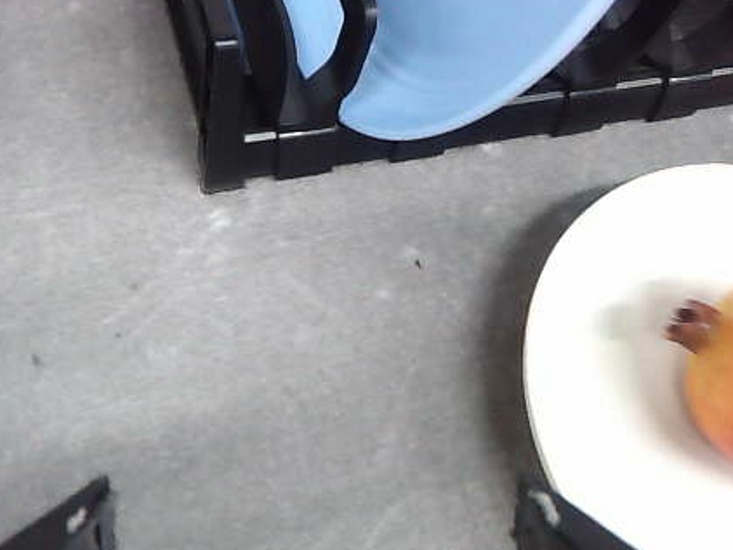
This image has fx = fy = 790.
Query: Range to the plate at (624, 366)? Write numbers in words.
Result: thirty-one centimetres
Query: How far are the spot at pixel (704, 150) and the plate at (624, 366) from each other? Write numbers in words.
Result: thirteen centimetres
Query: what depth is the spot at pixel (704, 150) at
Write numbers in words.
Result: thirty-eight centimetres
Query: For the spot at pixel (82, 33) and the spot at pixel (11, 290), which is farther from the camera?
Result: the spot at pixel (82, 33)
